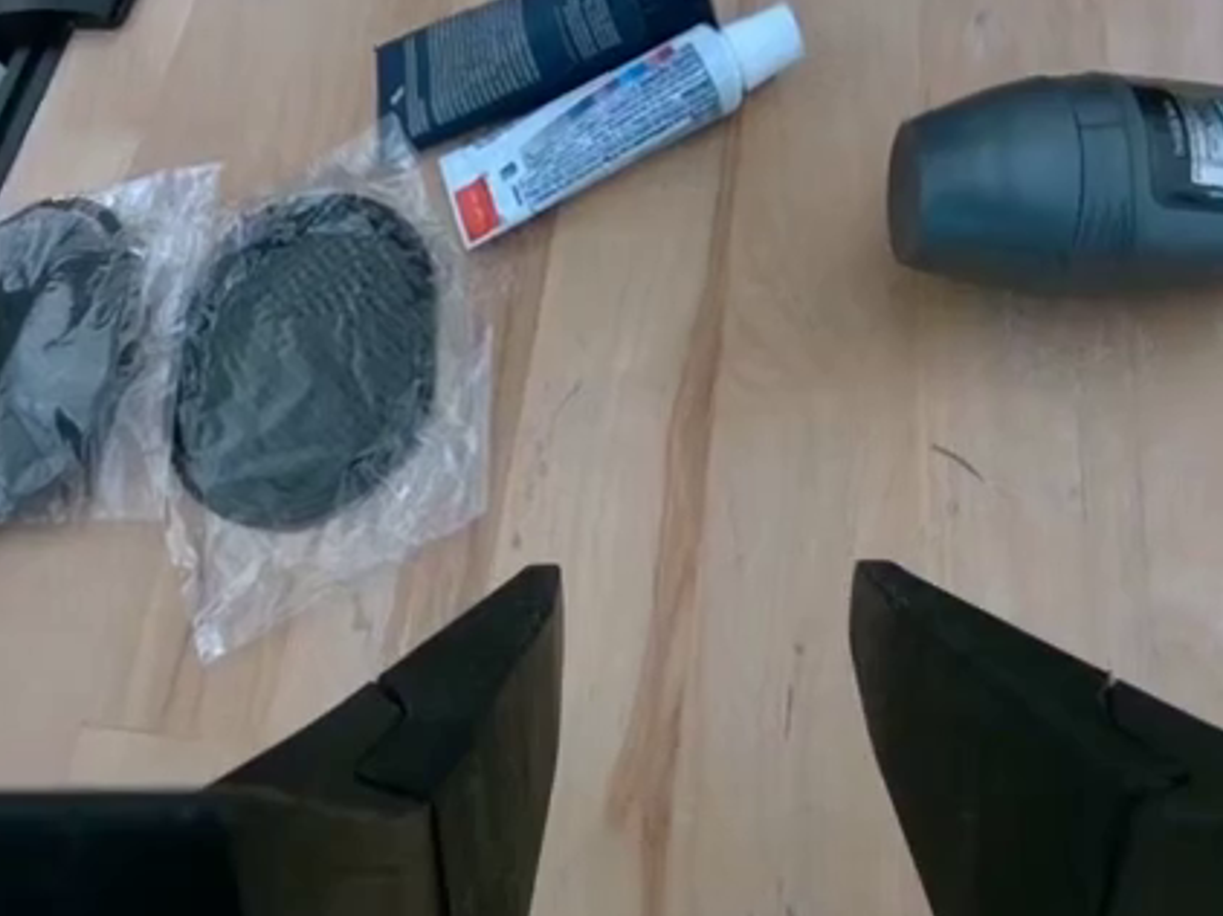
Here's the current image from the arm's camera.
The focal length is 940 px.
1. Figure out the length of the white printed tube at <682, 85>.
approximately 10.2cm
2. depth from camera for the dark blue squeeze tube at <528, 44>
approximately 25.5cm
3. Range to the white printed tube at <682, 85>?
approximately 24.0cm
